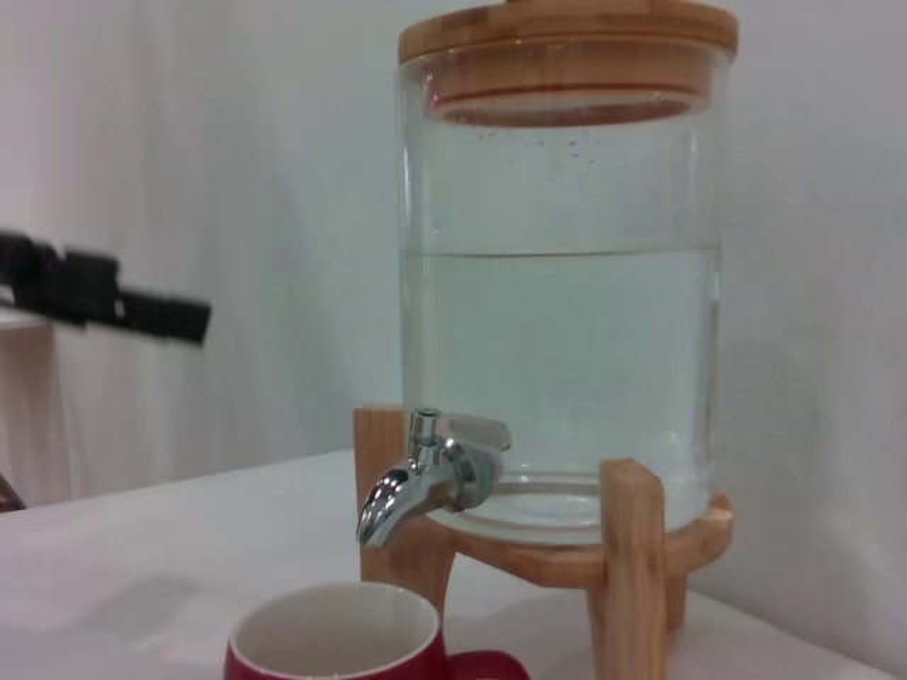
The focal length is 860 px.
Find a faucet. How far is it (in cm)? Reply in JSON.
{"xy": [448, 471], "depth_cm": 38.2}
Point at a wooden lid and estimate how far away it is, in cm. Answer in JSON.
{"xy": [678, 20], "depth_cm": 35.0}
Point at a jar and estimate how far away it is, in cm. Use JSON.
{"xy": [561, 119], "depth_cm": 35.6}
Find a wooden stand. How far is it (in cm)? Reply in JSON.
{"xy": [631, 577], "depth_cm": 34.7}
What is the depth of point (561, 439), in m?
0.378
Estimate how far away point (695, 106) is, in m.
0.370
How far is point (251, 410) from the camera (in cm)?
114.5
